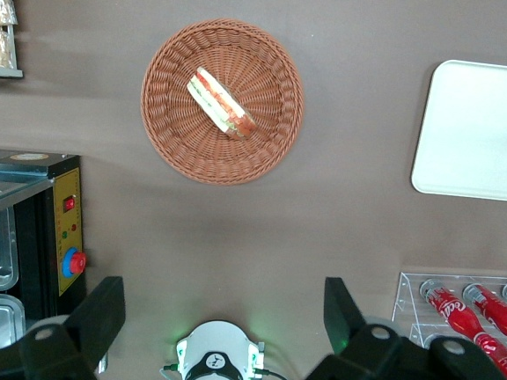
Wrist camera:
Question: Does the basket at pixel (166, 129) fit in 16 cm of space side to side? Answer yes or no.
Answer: No.

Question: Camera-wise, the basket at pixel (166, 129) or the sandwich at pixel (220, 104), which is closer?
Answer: The sandwich.

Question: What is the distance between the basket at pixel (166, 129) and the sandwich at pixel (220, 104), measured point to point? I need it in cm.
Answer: Approximately 14.6 cm.

